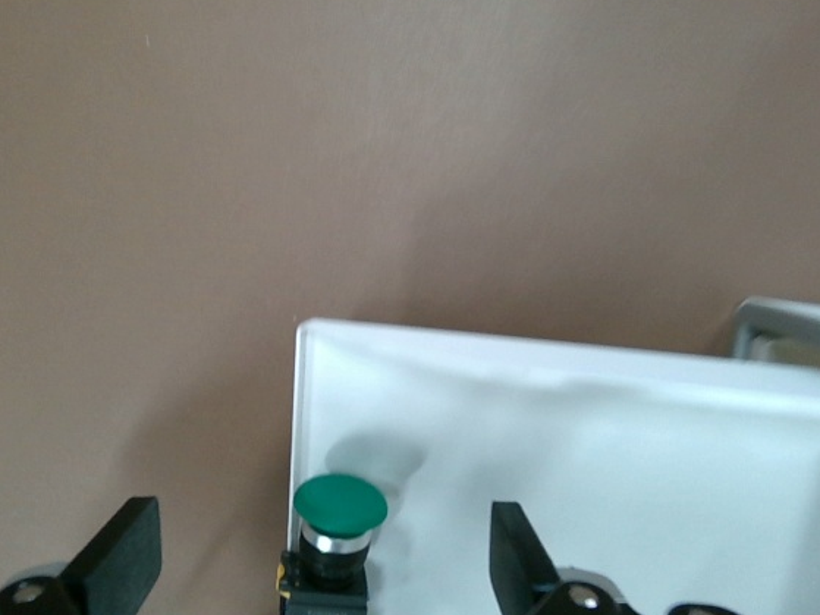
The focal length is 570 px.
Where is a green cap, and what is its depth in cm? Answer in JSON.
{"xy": [342, 505], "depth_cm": 25.5}
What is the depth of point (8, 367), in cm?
35.2
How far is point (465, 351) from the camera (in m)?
0.255
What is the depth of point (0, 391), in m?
0.356
